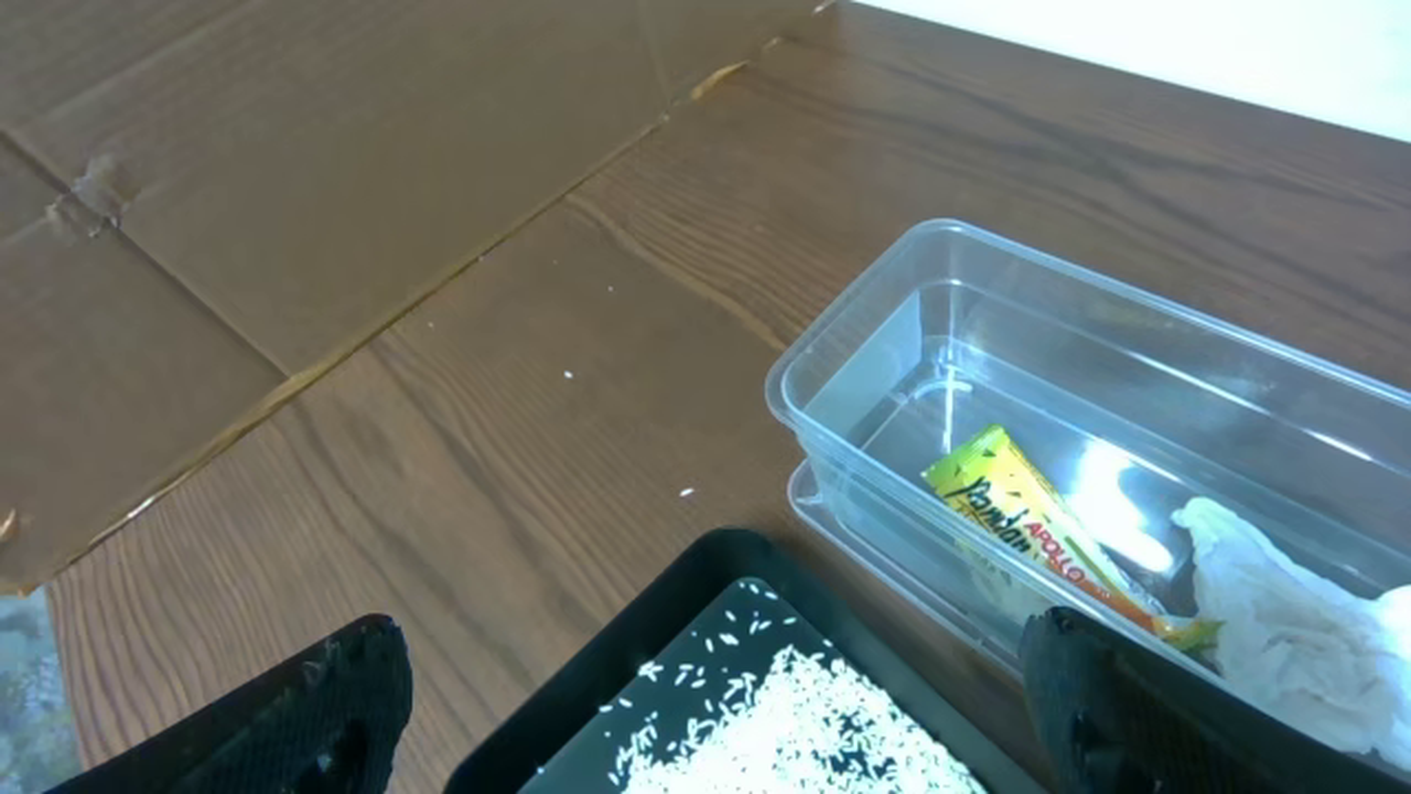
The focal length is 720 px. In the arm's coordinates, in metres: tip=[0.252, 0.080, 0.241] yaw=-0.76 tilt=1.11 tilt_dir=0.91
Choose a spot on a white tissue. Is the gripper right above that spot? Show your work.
White tissue: at (1315, 642)
Going straight down, the gripper lands: below the image
Gap right in the image ≈ 0.191 m
Gap up in the image ≈ 0.057 m
Image right, in the arm's axes = (cos(yaw), sin(yaw)) = (cos(-0.76), sin(-0.76)) = (0.725, -0.689)
Image up, in the arm's axes = (-sin(yaw), cos(yaw)) = (0.689, 0.725)
Move = gap right × image right + gap up × image up = 0.191 × (0.725, -0.689) + 0.057 × (0.689, 0.725) = (0.178, -0.090) m
Goal = tip + move = (0.252, 0.080) + (0.178, -0.090) = (0.430, -0.010) m
Distance to move = √(0.178² + (-0.090)²) = 0.199 m
Lined up (within 0.02 m)? 0.199 ≥ 0.02, so no
